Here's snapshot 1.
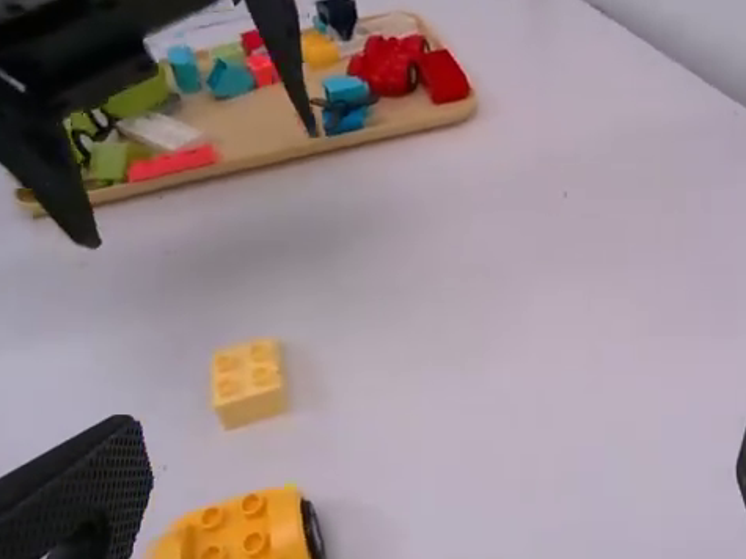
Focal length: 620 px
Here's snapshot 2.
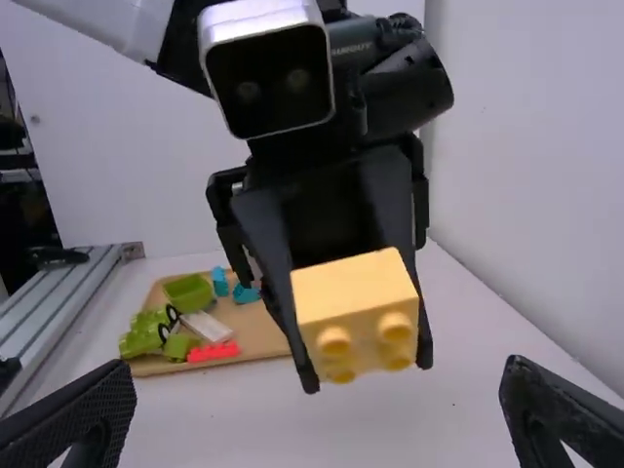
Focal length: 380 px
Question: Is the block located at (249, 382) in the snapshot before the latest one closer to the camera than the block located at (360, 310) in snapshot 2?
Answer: No

